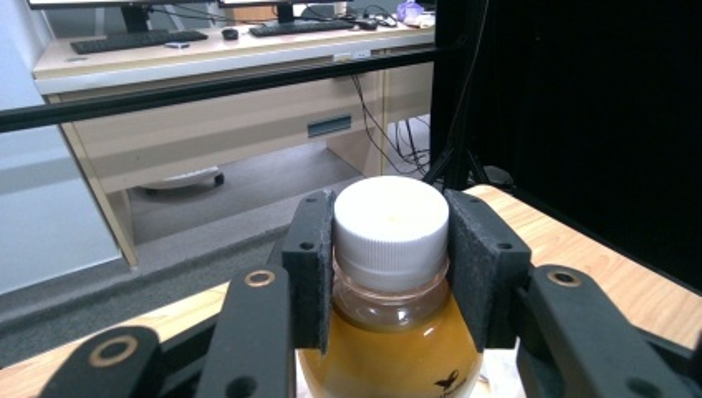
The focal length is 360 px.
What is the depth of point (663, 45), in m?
1.045
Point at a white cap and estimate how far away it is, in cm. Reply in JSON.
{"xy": [411, 232], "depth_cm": 7.9}
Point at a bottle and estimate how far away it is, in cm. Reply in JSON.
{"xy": [403, 354], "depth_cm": 8.1}
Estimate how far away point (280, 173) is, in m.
1.985
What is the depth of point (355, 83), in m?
1.552
